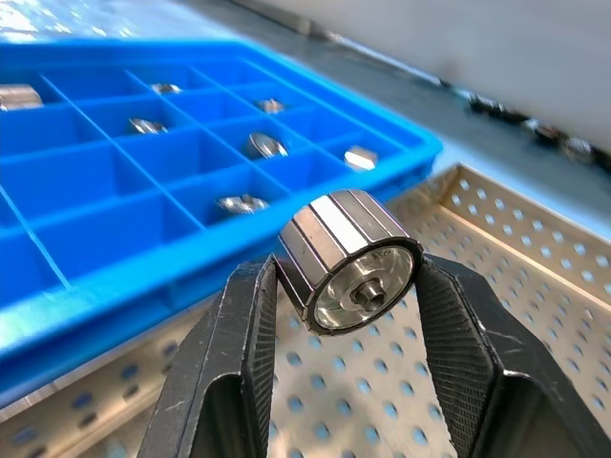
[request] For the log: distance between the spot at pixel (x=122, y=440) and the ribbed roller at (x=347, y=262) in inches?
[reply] 4.1 in
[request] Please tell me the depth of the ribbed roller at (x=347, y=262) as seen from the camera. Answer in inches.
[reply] 3.4 in
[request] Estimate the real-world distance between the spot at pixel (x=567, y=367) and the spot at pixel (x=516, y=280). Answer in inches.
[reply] 2.5 in
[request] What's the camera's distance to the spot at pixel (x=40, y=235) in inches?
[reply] 5.5 in
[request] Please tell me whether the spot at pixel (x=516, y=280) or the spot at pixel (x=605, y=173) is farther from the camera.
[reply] The spot at pixel (x=605, y=173)
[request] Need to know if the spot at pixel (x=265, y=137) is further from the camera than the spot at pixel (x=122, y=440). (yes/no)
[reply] Yes
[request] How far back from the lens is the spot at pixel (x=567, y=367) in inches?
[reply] 7.7 in
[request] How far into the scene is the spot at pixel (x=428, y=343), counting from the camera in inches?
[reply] 3.5 in
